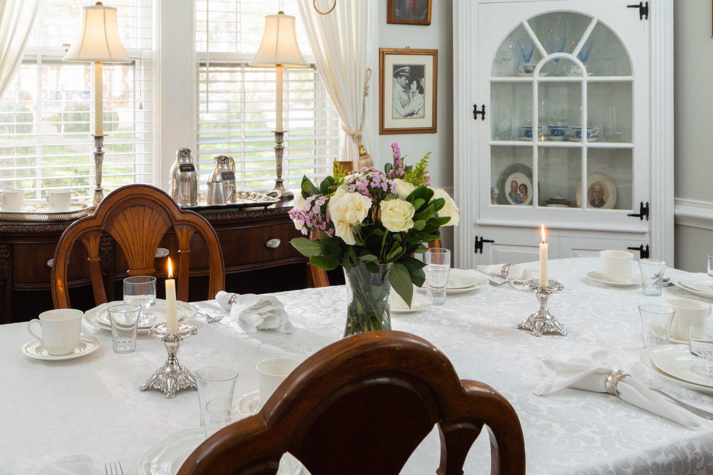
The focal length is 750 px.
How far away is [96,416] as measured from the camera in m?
1.30

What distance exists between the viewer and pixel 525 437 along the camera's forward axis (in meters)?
1.33

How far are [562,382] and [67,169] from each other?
2522mm

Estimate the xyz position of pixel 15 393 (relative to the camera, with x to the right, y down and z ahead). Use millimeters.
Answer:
(-648, 299, 1379)

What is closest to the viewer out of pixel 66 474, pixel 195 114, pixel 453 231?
pixel 66 474

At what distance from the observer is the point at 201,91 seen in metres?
3.54

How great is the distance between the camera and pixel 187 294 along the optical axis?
2367mm

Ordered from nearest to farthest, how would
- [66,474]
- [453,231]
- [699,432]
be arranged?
1. [66,474]
2. [699,432]
3. [453,231]

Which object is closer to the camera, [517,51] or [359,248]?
[359,248]

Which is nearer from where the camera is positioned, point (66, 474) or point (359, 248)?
point (66, 474)

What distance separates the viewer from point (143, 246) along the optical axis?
86.9 inches

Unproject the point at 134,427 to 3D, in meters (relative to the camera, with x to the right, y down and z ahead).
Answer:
(-0.38, 0.33, 1.27)

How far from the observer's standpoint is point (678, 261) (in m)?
4.01

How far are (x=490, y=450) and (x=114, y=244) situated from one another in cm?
215

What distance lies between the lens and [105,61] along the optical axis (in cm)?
298

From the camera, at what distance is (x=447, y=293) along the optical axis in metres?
2.23

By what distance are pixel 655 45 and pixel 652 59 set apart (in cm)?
7

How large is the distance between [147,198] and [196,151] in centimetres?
139

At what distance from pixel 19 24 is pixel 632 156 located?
9.89 feet

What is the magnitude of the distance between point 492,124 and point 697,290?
1.97 m

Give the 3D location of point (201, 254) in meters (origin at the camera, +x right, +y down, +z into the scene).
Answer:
(-0.66, 0.07, 3.15)

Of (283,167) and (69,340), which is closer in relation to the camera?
(69,340)

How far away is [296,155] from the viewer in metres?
3.85
